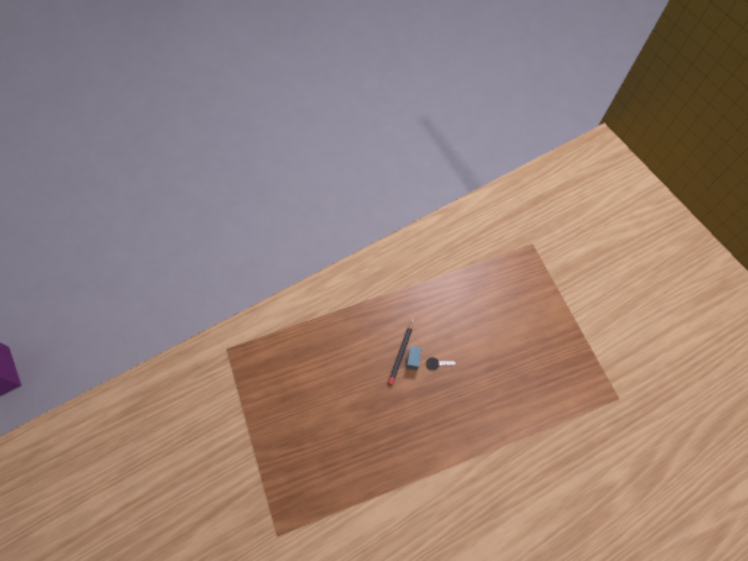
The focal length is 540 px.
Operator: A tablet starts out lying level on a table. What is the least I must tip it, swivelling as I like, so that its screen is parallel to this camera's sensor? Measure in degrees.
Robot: 24
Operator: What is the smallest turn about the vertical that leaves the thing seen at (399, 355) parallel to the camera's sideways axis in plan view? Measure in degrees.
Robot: 70
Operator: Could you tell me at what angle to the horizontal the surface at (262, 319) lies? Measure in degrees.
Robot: 0
